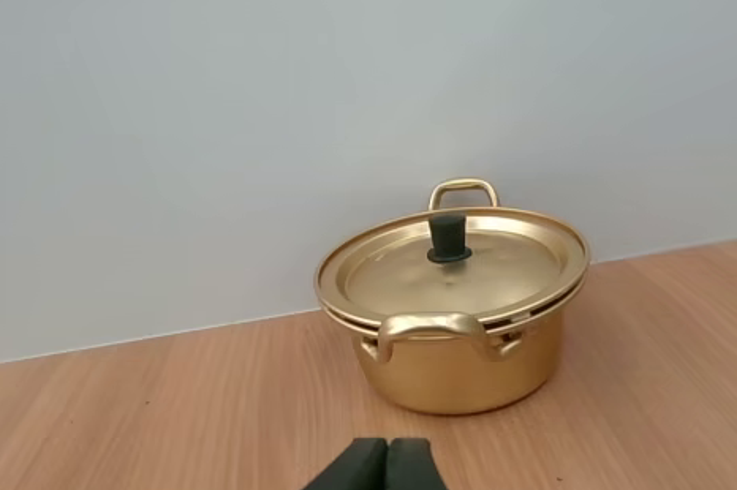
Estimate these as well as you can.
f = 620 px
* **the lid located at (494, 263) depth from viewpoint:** 37.6 cm
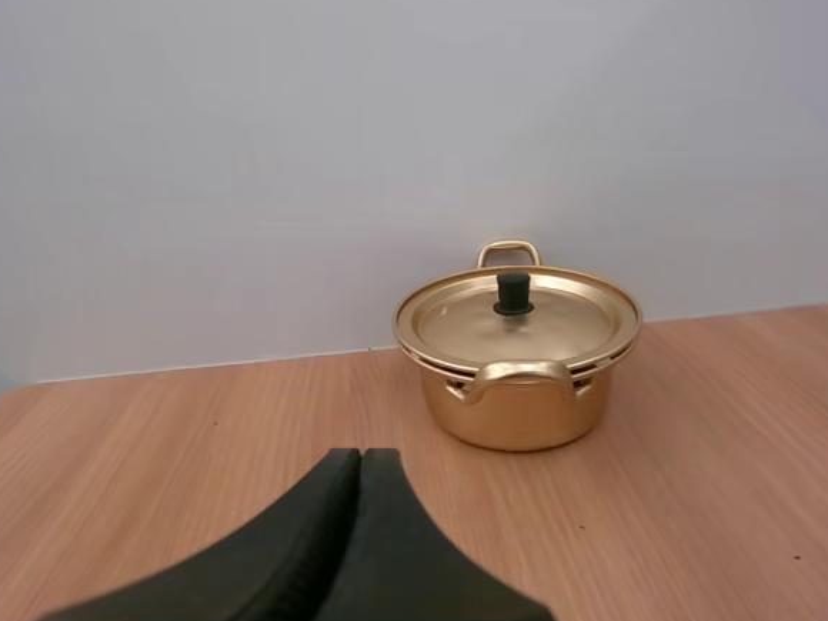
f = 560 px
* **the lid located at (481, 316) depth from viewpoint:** 38.2 cm
